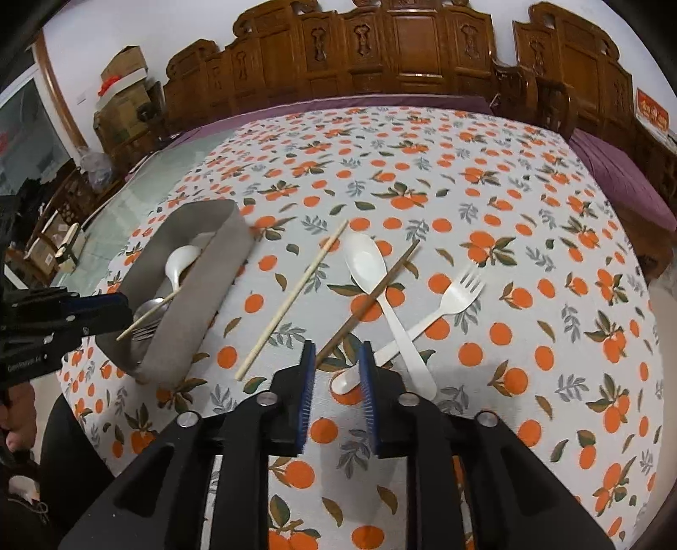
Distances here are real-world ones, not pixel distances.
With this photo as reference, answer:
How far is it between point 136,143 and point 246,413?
205.9cm

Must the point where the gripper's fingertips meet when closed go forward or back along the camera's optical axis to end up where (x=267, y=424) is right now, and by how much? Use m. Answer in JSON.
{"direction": "back", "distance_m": 0.061}

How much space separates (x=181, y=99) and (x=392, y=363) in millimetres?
2076

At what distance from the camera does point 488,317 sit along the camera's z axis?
18.5cm

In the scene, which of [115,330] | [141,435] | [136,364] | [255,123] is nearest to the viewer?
[115,330]

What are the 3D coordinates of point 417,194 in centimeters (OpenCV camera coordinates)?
(9.6, -10.8, 28.5)

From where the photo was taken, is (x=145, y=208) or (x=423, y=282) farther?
(x=145, y=208)

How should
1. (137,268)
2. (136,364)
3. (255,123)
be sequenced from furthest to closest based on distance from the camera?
(255,123) > (137,268) > (136,364)

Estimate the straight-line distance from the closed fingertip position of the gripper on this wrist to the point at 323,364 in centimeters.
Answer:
6.8

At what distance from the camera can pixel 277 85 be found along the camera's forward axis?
1.058 metres

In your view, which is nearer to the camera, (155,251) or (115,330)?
(115,330)

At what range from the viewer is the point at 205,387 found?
19.5 centimetres

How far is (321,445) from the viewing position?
156mm

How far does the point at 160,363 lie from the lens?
0.174 metres

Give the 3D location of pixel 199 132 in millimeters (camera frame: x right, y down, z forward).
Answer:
(-827, -928, 1219)

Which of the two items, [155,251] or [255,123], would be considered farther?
[255,123]

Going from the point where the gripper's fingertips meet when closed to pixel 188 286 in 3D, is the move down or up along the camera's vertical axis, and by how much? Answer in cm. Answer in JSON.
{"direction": "up", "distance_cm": 3.6}

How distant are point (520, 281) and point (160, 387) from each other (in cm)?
35.8

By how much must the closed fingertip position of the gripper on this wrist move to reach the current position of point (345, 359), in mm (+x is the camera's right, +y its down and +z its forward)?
(5, 19, 62)

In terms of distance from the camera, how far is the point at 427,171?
0.313 metres

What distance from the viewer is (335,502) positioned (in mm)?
129

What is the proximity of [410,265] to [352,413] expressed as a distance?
5.42 inches

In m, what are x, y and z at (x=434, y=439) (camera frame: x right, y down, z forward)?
(0.027, 0.043, 0.060)

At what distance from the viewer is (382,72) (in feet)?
2.858

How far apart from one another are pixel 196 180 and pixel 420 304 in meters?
0.496

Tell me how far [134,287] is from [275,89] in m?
1.345

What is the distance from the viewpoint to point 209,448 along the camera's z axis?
6.0cm
